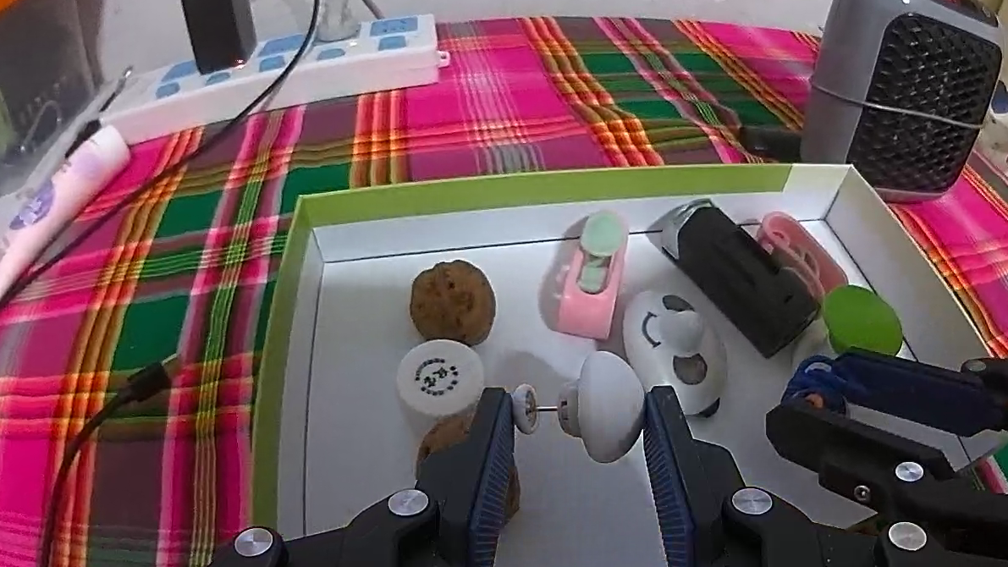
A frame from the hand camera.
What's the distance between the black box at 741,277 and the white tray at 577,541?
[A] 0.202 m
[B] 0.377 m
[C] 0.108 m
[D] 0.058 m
C
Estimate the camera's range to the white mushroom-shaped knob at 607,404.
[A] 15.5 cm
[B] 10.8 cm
B
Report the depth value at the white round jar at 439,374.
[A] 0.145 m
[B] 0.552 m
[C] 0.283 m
A
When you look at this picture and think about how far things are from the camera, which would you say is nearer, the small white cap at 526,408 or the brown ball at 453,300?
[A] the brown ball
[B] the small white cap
B
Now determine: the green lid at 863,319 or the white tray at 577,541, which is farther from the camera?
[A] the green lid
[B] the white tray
A
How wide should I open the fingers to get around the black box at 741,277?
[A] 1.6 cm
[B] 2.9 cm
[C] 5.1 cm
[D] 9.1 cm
B
